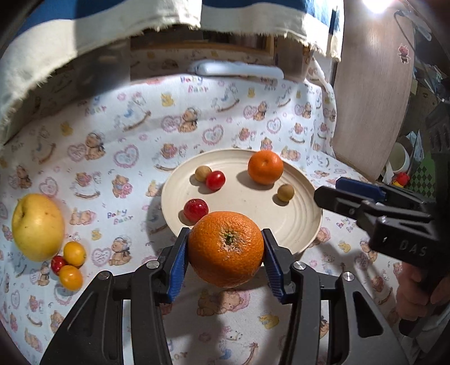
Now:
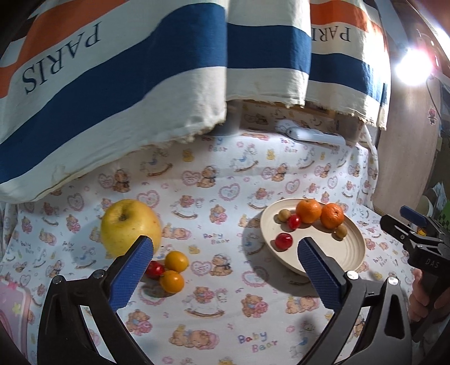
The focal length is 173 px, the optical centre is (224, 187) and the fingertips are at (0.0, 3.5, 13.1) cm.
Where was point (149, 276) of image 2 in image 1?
[56, 273]
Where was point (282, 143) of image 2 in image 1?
[183, 82]
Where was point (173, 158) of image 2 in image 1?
[54, 137]
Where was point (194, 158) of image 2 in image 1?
[73, 129]
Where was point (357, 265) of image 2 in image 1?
[312, 234]
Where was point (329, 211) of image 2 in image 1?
[258, 164]
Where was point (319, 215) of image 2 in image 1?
[248, 169]
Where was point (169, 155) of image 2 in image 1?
[50, 135]
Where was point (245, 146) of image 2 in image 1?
[129, 97]
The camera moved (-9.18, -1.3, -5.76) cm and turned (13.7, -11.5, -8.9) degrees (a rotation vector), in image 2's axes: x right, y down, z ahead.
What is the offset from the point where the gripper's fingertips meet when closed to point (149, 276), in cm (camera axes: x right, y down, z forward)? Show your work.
Match in image 1: (56, 273)
Lens distortion: too large to triangulate
Estimated depth ≈ 17.6 cm
Right of the camera ≈ -9.0 cm
Down from the camera ≈ 10.8 cm
From the fingertips = (right, down, depth) - fingertips = (-9.0, 10.8, 17.6) - (0.0, 3.5, 13.1) = (-9.0, 7.3, 4.5) cm
Between the fingers? no
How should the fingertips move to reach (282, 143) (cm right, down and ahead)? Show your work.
Match in image 1: (183, 82)
Lens distortion: too large to triangulate
Estimated depth ≈ 27.2 cm
Right of the camera ≈ 9.8 cm
Down from the camera ≈ -7.5 cm
From the fingertips = (right, down, depth) - fingertips = (9.8, -7.5, 27.2) - (0.0, 3.5, 13.1) = (9.8, -11.0, 14.1) cm
Between the fingers? no
